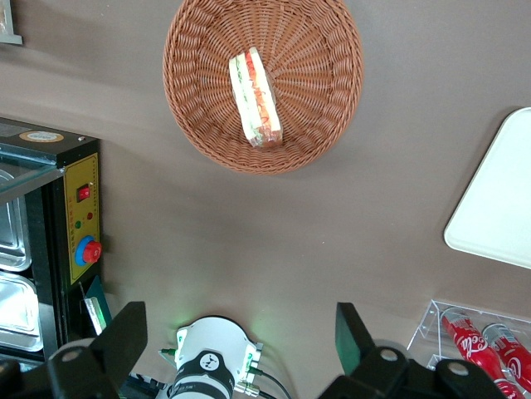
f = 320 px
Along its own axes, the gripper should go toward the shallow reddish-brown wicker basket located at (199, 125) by 97 mm to the left and 119 mm up.
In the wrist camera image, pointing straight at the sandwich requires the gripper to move up.
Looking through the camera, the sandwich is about 445 mm away.
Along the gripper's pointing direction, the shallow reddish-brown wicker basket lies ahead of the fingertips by 389 mm.
